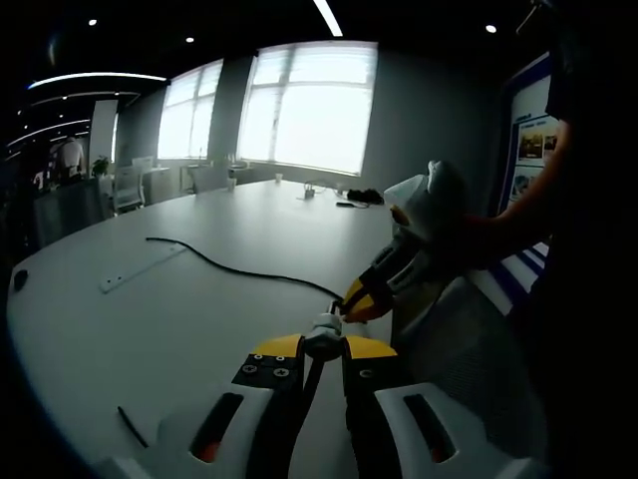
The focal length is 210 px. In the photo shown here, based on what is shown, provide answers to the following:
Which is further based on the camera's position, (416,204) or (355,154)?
(355,154)

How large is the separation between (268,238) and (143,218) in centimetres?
61.9

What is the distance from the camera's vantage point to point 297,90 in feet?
7.462

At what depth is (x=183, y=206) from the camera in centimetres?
89.8

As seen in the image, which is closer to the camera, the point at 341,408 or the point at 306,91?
the point at 341,408

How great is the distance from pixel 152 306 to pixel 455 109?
2.711 meters

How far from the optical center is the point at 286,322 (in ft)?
1.172

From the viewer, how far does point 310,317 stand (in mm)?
380

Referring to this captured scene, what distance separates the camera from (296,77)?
2206 mm

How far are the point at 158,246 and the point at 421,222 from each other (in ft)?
2.204

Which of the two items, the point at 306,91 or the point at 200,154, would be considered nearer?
the point at 306,91

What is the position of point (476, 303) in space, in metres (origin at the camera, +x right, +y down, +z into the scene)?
(0.214, 0.085, 0.229)

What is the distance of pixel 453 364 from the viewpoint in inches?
8.36

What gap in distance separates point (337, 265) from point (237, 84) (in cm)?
345.1

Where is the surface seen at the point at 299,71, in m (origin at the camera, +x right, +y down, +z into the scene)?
(-0.311, -2.315, 2.158)

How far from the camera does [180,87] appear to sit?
110.40 inches

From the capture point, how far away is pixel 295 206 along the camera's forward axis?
1164mm
